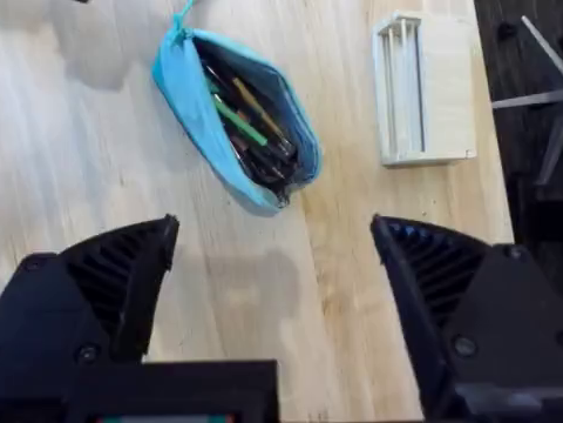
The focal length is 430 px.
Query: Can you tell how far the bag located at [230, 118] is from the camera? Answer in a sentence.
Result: In this image, the depth of the bag located at [230, 118] is roughly 49.2 cm.
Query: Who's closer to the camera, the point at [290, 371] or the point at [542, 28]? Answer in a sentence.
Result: Comparing the point at [290, 371] and the point at [542, 28], the smaller distance from the camera belongs to the point at [290, 371].
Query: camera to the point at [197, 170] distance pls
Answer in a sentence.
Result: The estimated depth of the point at [197, 170] from the camera is 52.2 cm.
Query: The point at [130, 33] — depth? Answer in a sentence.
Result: Seen from the camera, the point at [130, 33] lies at a depth of 50.3 cm.
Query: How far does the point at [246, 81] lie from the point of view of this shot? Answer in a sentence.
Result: The distance from the camera to the point at [246, 81] comes out to 48.8 cm.
